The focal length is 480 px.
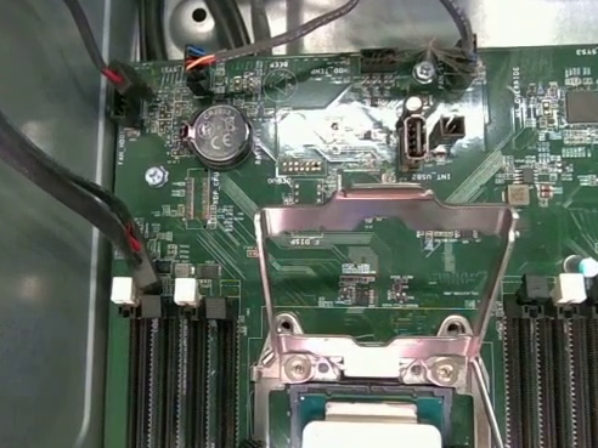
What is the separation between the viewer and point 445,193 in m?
0.164

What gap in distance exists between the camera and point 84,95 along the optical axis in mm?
158

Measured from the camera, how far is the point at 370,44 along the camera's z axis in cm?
17.7

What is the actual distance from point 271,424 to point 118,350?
5.6 centimetres

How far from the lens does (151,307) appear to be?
15.3 centimetres

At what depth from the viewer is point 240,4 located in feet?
0.605

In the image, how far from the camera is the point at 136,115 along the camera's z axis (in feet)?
0.536

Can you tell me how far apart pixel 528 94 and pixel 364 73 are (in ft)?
0.185

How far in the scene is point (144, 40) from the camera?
0.182 metres

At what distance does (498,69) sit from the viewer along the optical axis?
0.166 m

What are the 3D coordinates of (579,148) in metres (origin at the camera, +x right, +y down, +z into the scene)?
(0.095, -0.026, 0.165)

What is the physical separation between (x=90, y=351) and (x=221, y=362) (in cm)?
4.4

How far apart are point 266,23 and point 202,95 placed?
0.042 m

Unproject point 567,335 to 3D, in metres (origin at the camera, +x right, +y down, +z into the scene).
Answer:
(0.087, 0.037, 0.158)

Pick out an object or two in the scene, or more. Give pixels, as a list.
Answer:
- cpu cover (382, 216)
